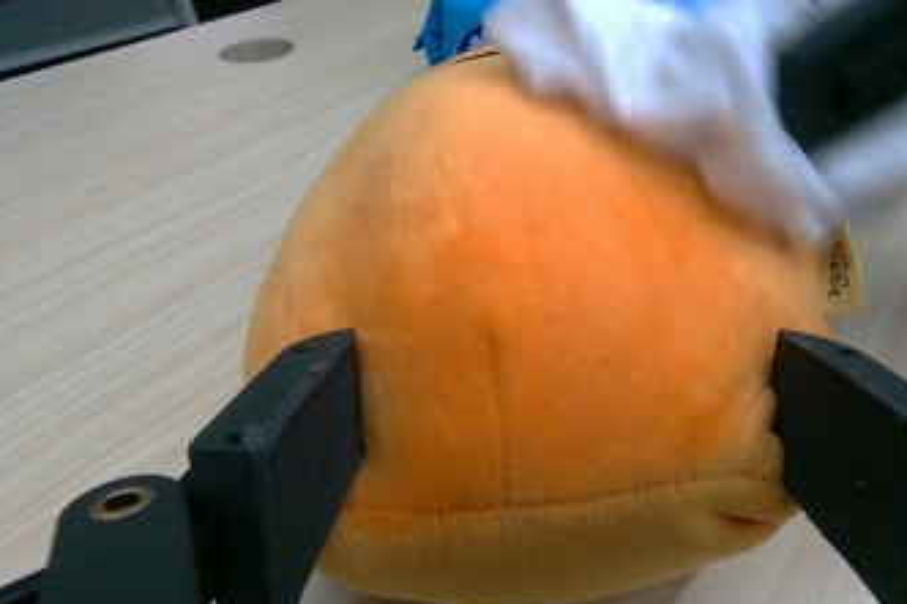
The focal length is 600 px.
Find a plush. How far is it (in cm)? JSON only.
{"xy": [564, 299], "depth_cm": 8.3}
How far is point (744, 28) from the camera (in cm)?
10.5
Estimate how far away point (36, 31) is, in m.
1.534
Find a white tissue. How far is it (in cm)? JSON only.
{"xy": [665, 66], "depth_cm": 9.9}
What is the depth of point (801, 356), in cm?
8.5
